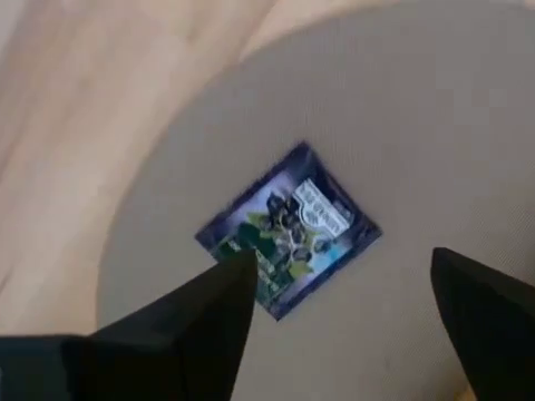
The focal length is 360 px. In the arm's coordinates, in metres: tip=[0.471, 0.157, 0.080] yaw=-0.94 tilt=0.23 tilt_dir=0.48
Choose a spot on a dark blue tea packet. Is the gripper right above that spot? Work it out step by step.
Dark blue tea packet: at (294, 218)
Going straight down, the gripper lands at: (328, 221)
Error right in the image ≈ -0.017 m
Error up in the image ≈ 0.002 m
Image right, in the arm's axes = (cos(yaw), sin(yaw)) = (cos(-0.94), sin(-0.94)) = (0.590, -0.808)
Image up, in the arm's axes = (-sin(yaw), cos(yaw)) = (0.808, 0.590)
Move = error right · image right + error up · image up = -0.017 · (0.590, -0.808) + 0.002 · (0.808, 0.590) = (-0.008, 0.015) m
Goal = tip + move = (0.471, 0.157) + (-0.008, 0.015) = (0.463, 0.172) m
Length of the move = √((-0.008)² + 0.015²) = 0.017 m
Lined up (within 0.02 m)? 0.017 < 0.02, so yes
